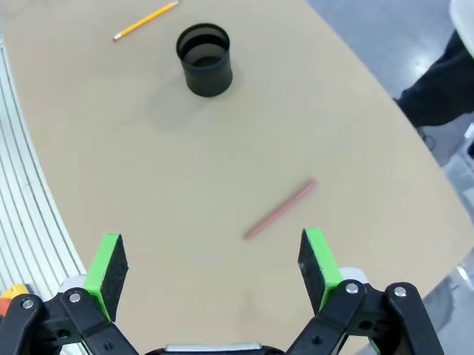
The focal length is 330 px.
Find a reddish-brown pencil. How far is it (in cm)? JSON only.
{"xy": [312, 183], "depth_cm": 48.9}
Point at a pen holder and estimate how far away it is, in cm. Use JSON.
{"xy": [202, 47], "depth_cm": 53.4}
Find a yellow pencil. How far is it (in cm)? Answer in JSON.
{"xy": [169, 6], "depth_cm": 62.2}
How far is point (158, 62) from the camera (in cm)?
58.8
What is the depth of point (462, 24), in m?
0.627
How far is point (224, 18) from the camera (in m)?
0.602
